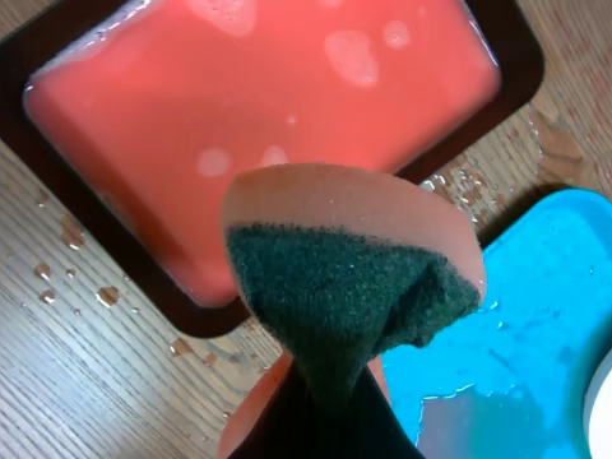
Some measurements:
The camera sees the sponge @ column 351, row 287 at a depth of 70 millimeters.
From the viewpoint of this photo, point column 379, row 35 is 259 millimeters away.
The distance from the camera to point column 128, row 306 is 273 millimeters.
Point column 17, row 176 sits 252 millimeters from the camera.
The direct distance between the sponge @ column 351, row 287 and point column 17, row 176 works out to 259 millimeters.
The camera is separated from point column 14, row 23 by 240 millimeters.
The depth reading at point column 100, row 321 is 272 millimeters.
